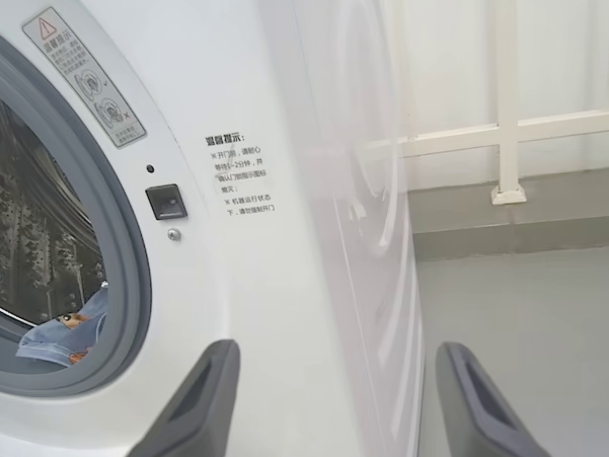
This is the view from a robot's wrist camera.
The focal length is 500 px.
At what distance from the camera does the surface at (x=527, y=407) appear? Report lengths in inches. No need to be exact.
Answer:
25
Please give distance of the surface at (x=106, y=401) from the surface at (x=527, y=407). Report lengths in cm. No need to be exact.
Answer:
53
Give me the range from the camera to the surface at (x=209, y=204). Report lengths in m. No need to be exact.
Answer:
0.28
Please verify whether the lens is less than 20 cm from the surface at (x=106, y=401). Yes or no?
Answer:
No.
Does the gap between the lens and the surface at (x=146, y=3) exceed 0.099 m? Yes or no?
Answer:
Yes.
